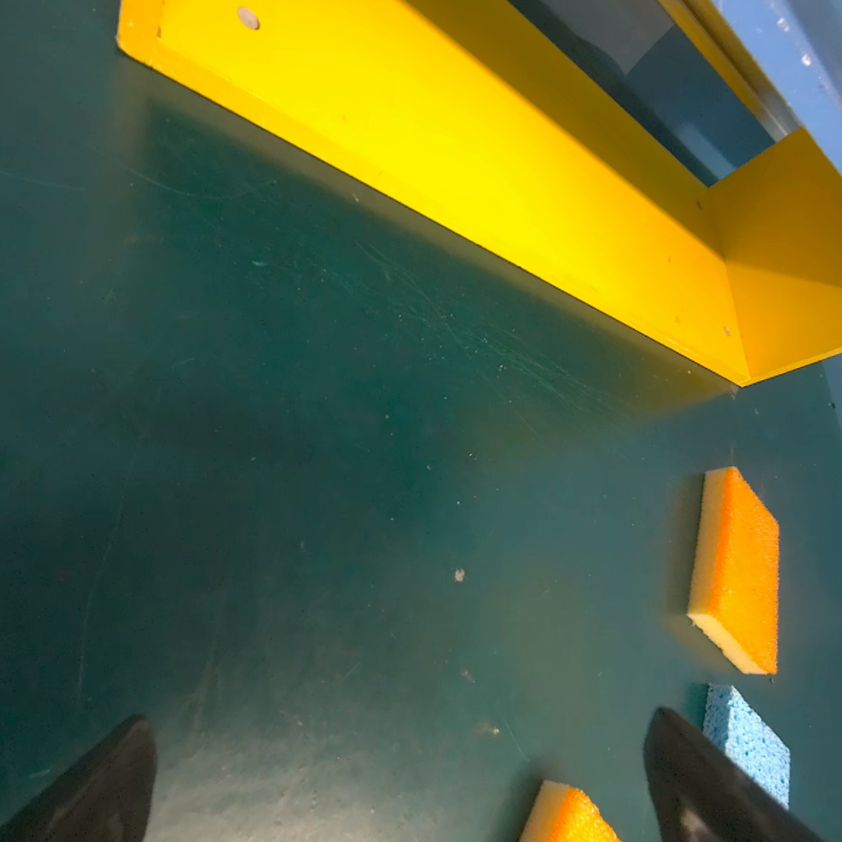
> In which direction, left or right, would the light blue sponge at column 737, row 728 travel across the frame if it were brought toward the middle?
Left
> To push the light blue sponge at column 737, row 728 off the nearer of the photo's left and right edges, which side of it do I poke, left or right?
Left
